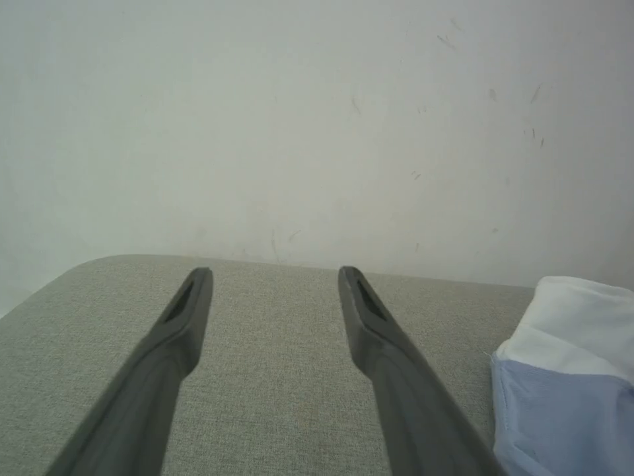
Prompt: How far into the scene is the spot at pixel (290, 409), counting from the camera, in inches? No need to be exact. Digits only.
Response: 10

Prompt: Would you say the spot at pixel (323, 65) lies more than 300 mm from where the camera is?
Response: Yes

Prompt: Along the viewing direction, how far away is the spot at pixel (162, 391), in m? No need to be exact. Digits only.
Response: 0.07

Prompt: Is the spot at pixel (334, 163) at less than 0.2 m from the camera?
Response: No

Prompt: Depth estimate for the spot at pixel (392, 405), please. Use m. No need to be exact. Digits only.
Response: 0.07

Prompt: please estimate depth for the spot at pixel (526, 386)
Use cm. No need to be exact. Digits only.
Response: 25

